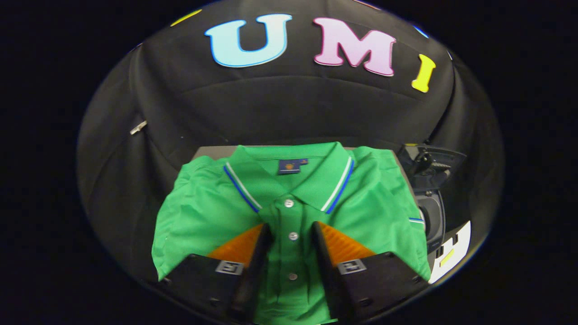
[request] What's the depth of the spot at x=336, y=141 in this frame?
Options: 20.0 inches | 59.7 inches | 28.8 inches | 41.5 inches
[reply] 28.8 inches
[request] what depth is the spot at x=263, y=110 at
Options: 16.0 inches | 48.0 inches | 33.3 inches | 23.1 inches
[reply] 23.1 inches
[request] Is the spot at x=355, y=84 further away from the camera than the green shirt near x=203, y=212?
Options: Yes | No
[reply] Yes
[request] What's the depth of the spot at x=189, y=109 in this frame?
Options: 32.3 inches | 13.4 inches | 20.8 inches
[reply] 20.8 inches
[request] Check whether the spot at x=305, y=125 lies at a greater depth than the spot at x=290, y=202.
Options: Yes | No
[reply] Yes
[request] Estimate the camera's range to the spot at x=340, y=166.
Options: 4.7 inches | 7.0 inches
[reply] 7.0 inches
